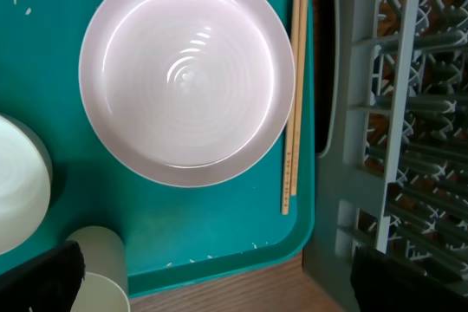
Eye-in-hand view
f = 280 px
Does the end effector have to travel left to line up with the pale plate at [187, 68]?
yes
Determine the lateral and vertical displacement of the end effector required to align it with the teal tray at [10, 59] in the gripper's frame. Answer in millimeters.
The in-plane displacement from the gripper axis to the teal tray at [10, 59] amounts to 166 millimeters to the left and 44 millimeters up.
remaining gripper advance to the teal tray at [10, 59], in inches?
Close to 6 inches.
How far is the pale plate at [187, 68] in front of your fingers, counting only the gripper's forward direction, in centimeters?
Roughly 19 centimeters ahead of the tips.
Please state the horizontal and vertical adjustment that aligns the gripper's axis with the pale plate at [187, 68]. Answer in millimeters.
It's 27 millimeters to the left and 33 millimeters up.
